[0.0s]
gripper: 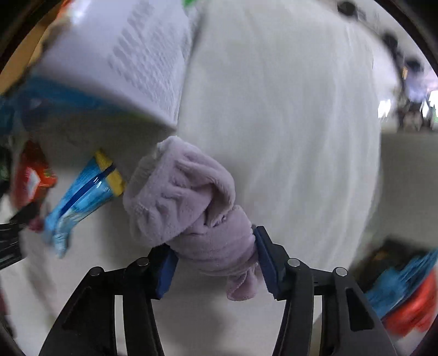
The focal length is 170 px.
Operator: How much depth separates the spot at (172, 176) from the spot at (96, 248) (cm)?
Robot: roughly 6.2 cm
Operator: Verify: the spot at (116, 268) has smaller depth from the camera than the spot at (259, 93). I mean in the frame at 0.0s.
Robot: no
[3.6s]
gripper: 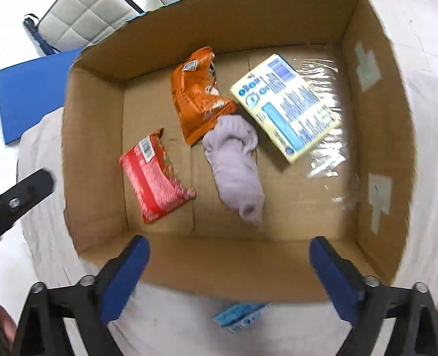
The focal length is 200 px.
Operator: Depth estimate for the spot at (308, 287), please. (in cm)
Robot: roughly 12.8 cm
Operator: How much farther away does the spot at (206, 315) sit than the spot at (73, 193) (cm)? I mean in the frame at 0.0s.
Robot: roughly 3.7 cm
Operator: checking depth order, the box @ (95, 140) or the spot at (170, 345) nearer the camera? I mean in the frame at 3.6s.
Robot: the box @ (95, 140)
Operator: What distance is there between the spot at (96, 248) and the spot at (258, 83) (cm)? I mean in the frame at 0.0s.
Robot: roughly 22.2 cm
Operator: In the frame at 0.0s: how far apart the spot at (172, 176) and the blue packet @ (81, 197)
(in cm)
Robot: roughly 11.6 cm
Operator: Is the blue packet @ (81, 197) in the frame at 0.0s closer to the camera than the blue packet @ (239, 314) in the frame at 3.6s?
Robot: yes
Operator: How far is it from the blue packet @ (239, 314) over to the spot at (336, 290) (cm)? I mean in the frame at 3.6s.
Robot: roughly 22.0 cm
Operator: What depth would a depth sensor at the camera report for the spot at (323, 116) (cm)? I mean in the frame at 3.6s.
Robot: roughly 15.6 cm
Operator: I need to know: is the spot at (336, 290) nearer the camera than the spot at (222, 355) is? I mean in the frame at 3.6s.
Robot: yes
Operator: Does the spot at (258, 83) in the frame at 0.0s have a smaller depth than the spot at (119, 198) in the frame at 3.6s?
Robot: yes
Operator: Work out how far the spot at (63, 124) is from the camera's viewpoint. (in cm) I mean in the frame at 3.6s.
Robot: roughly 19.1 cm
